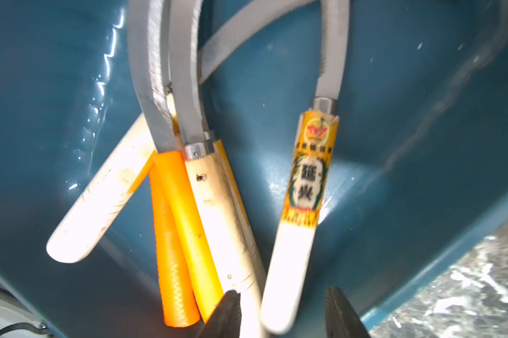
Prompt: To approach the orange-handled sickle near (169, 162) from its side facing toward the gripper, should you come in from the right or left, in the camera's view?
Response: Right

Prompt: Moving the orange-handled sickle away from the photo's centre by pulling: which side is the puller on, left or right?
Response: Left

Prompt: Which vertical line of a 3x3 composition grid lies closer to the shallow dark teal plastic tray near (476, 103): left or right?
Response: Right

